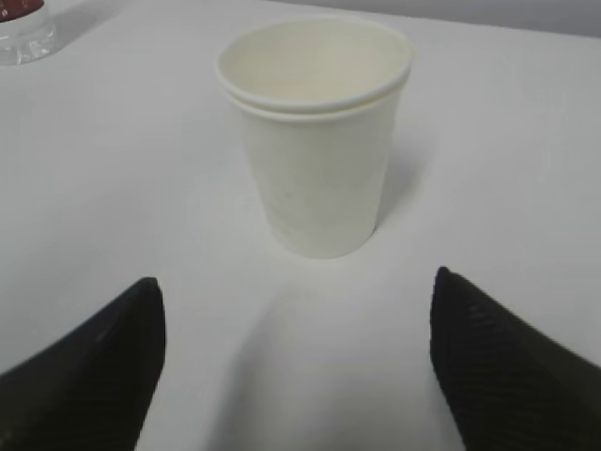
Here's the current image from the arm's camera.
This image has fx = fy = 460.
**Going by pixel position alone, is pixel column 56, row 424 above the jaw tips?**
no

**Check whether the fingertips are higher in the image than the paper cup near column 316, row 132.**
no

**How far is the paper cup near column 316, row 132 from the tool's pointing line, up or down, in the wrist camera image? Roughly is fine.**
up: 3 cm

